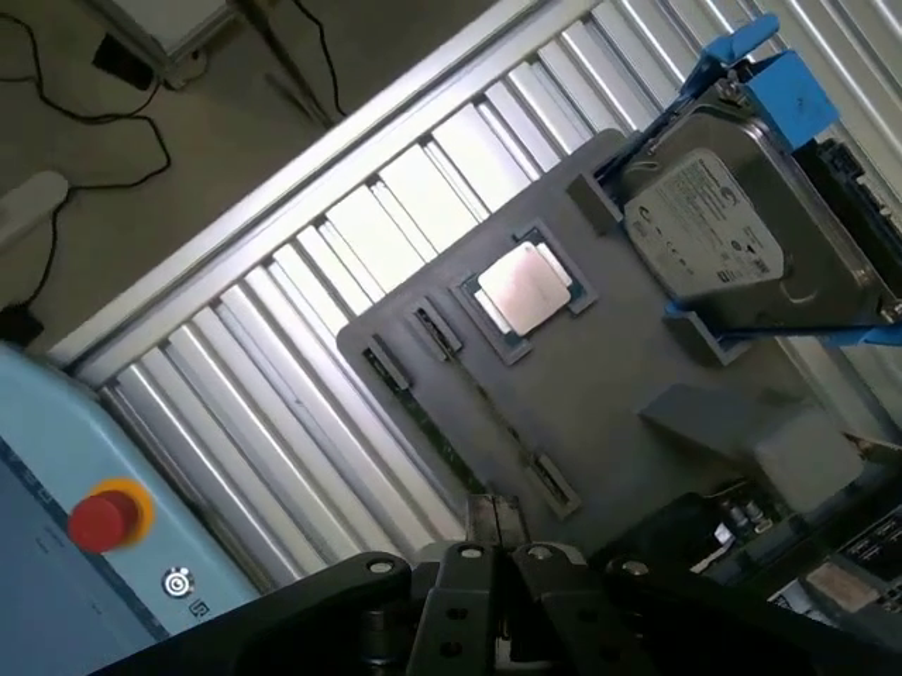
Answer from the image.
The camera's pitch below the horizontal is 89 degrees.
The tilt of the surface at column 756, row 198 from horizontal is 88 degrees.
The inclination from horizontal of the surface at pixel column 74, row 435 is 3 degrees.
